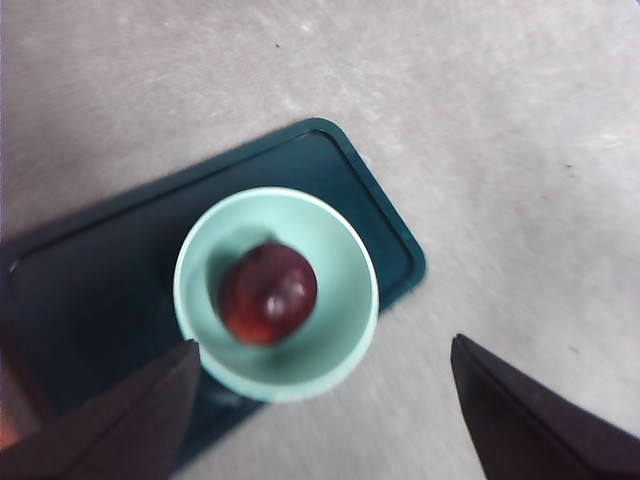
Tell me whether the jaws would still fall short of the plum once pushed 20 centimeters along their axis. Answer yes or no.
No
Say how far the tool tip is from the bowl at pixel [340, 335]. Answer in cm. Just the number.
16.7
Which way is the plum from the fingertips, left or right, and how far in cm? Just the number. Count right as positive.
-3.5
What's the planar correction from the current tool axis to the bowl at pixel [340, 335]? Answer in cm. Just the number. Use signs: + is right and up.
0.7, -8.6
